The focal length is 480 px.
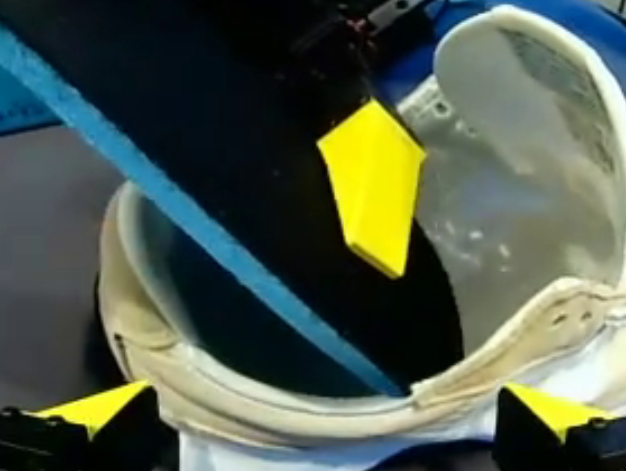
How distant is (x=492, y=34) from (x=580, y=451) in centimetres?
10.4

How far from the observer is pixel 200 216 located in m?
0.079

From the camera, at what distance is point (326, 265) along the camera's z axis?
101mm

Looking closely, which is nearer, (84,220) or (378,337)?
(378,337)

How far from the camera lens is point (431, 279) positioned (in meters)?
0.139

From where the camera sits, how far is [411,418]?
12.2cm

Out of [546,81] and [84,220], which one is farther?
[84,220]

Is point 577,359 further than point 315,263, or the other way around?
point 577,359

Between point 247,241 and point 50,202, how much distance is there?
26.1 cm

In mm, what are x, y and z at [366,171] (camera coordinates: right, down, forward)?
(13, -16, 115)

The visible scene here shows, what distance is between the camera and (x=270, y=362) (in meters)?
0.128

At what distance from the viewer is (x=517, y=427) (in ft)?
0.316

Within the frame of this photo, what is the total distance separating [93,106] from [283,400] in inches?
3.43

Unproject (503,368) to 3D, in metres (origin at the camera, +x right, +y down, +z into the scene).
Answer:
(0.053, 0.038, 0.121)

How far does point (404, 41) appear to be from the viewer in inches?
6.69

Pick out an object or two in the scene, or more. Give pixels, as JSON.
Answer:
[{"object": "insole", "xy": [45, 23]}]

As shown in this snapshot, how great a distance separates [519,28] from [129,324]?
12.9cm

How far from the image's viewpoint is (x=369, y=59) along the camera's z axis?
0.168m
